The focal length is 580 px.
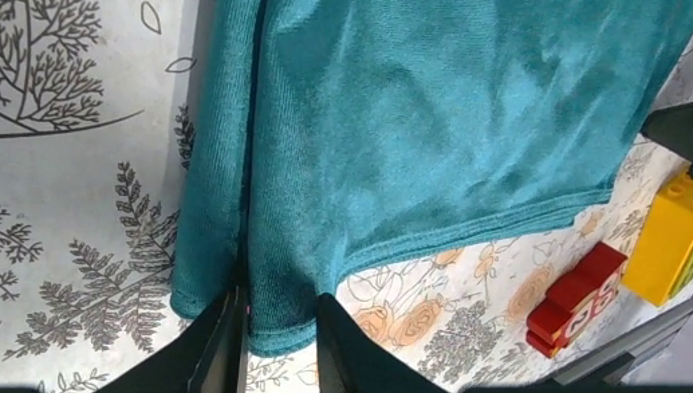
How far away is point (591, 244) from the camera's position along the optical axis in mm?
369

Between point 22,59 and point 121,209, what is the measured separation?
0.04 m

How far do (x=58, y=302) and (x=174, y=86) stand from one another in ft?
0.19

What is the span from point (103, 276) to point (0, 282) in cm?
2.4

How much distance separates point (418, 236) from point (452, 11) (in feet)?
0.27

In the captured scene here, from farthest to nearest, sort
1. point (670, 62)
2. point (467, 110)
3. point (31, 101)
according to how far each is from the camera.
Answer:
1. point (670, 62)
2. point (467, 110)
3. point (31, 101)

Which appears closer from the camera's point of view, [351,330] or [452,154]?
[351,330]

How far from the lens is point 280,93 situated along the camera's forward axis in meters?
0.13

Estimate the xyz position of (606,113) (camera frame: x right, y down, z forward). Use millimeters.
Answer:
(112, -36, 264)

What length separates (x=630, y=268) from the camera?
447mm

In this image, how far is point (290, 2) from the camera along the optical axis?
0.409ft

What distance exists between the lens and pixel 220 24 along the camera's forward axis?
0.12 m

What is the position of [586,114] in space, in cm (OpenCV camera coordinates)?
(9.9, -3.4, 25.4)

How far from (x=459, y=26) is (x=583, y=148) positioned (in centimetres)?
12.5

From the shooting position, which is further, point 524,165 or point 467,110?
point 524,165

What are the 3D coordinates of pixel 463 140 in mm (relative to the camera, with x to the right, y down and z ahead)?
(39, -19, 202)

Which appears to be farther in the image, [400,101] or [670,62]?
[670,62]

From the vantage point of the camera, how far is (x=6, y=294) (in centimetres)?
11.7

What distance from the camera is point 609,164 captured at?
292mm

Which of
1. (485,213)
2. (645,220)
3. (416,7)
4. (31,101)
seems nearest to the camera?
(31,101)

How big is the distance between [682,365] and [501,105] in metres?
0.78

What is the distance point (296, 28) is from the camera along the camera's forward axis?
130 mm

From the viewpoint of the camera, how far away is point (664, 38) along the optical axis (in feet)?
0.86
